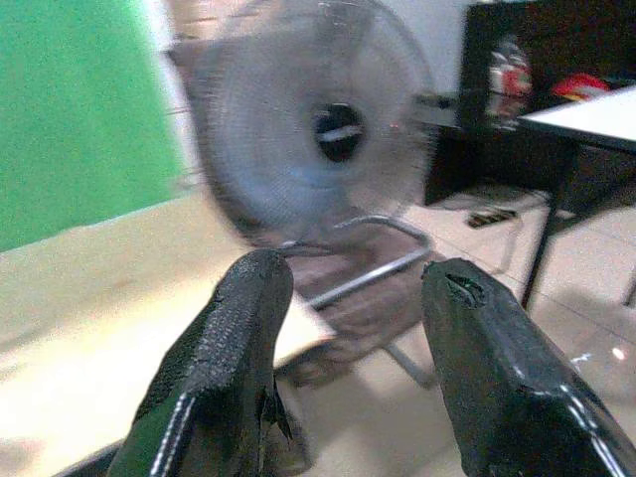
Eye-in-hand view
**I'd like to know the distance between the spot at pixel <176, 189> and the spot at pixel <100, 118>. Give it in meters. Digits only.**
0.112

**Which has the larger distance to the camera, the spot at pixel <176, 189> or the spot at pixel <437, 296>?**
spot at pixel <176, 189>

**Quick one: depth of the spot at pixel <100, 118>? Give it in meters. Digits only.**
0.433

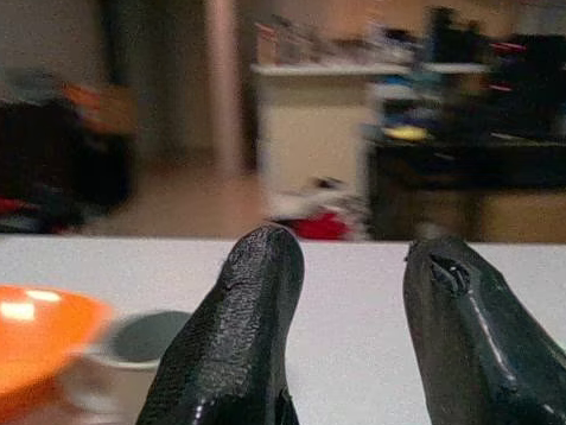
**I'd like to know the distance between the spot at pixel <411, 287> and the spot at pixel <250, 319>. Give it in meters. Digits only.**
0.039

**Which has the larger distance to the camera, the spot at pixel <436, 270> or the spot at pixel <68, 405>?**
spot at pixel <68, 405>

**Quick one: depth of the spot at pixel <463, 359>? Give it in meters. Digits only.**
0.066

